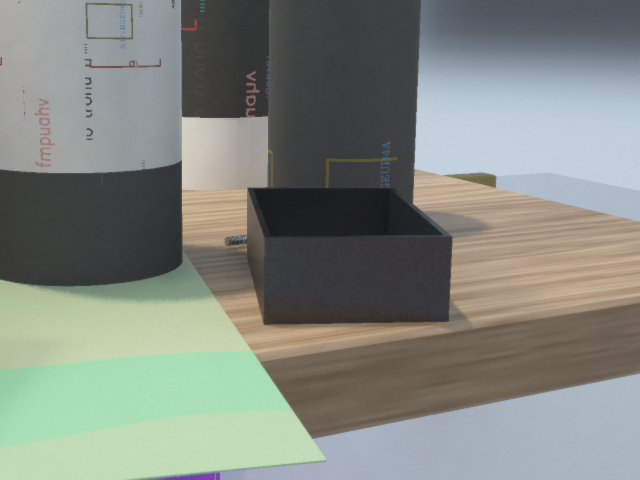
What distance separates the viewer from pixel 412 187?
475mm

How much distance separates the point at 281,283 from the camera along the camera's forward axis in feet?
1.061

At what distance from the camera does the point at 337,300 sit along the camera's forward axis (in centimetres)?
32.7

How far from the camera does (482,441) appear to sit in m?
2.345

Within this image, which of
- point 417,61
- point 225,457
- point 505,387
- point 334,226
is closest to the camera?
point 225,457

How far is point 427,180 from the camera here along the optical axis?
0.629 meters

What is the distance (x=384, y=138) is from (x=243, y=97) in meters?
0.143

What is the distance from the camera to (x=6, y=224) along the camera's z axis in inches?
14.40

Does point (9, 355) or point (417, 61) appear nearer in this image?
point (9, 355)

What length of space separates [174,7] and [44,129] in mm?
65

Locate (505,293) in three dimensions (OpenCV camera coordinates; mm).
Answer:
(66, 19, 369)

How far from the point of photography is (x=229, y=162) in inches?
22.63

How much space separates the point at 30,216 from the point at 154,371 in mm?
108

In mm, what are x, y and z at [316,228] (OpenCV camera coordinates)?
(-1, -5, 418)

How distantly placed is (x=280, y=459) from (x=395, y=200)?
0.641 feet

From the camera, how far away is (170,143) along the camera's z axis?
380mm

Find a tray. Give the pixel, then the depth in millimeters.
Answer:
(346, 263), 325 millimeters

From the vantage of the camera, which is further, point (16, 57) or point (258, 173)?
point (258, 173)
